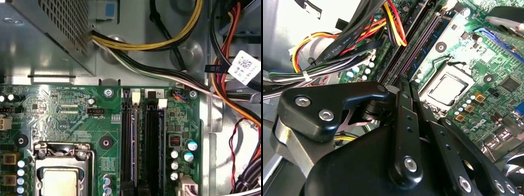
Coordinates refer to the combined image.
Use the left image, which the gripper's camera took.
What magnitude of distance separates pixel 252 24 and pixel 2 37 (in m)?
0.172

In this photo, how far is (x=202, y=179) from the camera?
0.201 meters

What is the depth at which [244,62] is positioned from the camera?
4.62 inches

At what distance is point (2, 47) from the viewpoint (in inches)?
4.12

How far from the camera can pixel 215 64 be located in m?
0.172

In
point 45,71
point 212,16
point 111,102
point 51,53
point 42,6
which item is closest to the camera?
point 42,6

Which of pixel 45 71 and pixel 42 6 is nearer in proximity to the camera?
pixel 42 6

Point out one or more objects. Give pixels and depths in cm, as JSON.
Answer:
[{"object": "processor socket", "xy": [60, 187], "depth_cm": 18.8}, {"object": "power supply", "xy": [25, 18], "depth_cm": 6.9}]

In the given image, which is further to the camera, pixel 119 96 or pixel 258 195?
pixel 119 96

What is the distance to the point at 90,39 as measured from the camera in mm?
183

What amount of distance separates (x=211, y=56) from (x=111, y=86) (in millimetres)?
92

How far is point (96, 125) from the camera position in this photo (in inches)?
7.75

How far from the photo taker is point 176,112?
0.197 m

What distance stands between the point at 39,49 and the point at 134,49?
0.282 feet

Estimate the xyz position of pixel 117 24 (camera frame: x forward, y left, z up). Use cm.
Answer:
(21.1, 1.2, 6.8)

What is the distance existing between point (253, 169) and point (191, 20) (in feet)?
0.350

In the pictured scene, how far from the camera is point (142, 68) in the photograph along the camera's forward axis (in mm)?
196

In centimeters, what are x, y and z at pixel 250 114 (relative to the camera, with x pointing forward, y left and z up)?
(18.0, -9.3, -1.3)
